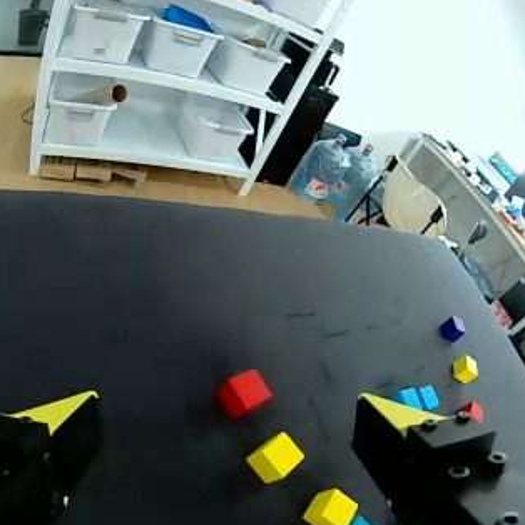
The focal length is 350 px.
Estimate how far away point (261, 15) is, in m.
1.13
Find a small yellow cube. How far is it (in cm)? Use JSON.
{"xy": [280, 455], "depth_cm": 25.3}
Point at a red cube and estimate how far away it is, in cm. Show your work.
Pixel: (246, 392)
Edges: (222, 404), (264, 383)
Size in the image = √((264 − 222)² + (404 − 383)²) = 47 px
Actual size ≈ 4.0 cm
Depth = focal length × actual size / size in the image = 350 × 4.0 / 47 = 29.8 cm
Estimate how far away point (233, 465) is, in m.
0.26
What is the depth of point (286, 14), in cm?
114.7
